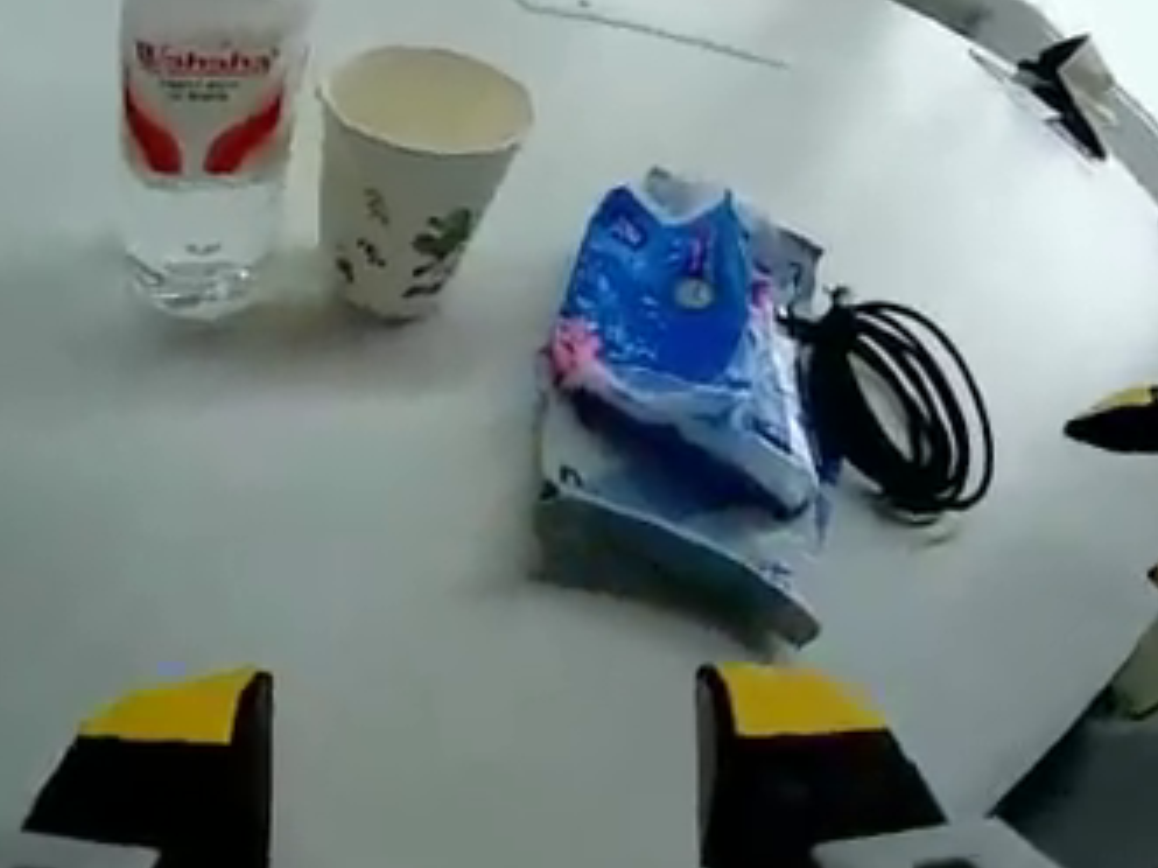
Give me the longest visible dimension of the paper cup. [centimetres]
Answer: 9.0cm
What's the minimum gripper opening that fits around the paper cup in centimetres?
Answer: 5.6cm
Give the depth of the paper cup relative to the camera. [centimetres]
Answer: 21.5cm
